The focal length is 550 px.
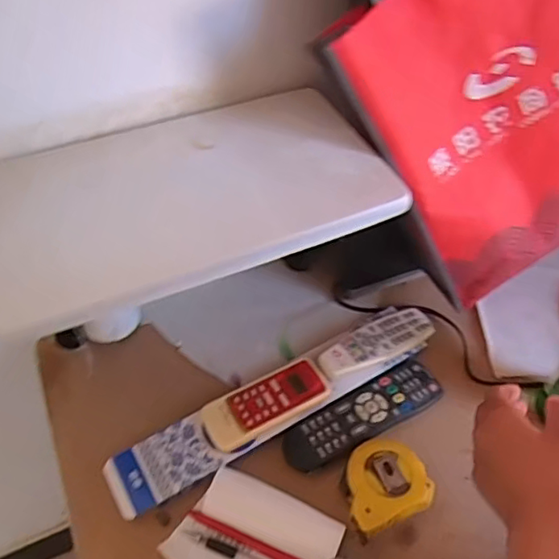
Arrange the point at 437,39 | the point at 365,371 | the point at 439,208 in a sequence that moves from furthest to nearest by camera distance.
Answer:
the point at 365,371 > the point at 439,208 > the point at 437,39

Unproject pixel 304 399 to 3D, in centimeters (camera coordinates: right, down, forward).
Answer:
(2.6, 12.6, 57.4)

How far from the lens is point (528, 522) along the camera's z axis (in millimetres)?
379

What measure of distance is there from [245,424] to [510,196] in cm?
35.3

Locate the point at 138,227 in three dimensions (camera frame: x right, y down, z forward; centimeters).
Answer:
(-12.2, -4.5, 47.5)

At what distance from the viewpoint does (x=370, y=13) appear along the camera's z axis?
0.449 metres

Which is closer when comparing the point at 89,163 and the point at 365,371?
the point at 89,163

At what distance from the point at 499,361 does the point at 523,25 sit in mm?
366

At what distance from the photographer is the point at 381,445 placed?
1.756 feet

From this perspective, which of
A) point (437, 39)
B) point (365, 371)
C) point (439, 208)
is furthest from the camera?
point (365, 371)

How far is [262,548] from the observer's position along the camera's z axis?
1.664 feet

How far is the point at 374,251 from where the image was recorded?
2.319ft

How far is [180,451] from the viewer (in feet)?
1.813

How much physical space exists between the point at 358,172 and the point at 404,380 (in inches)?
9.58

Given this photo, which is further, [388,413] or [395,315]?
[395,315]

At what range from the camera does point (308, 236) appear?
46.0cm

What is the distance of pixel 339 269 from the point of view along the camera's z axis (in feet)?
2.343

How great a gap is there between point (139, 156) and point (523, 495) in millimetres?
418

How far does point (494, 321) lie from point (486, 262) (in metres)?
0.132

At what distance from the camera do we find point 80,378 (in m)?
0.646

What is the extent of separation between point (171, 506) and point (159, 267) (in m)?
0.233

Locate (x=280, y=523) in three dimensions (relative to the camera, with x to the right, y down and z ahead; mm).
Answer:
(1, 229, 515)
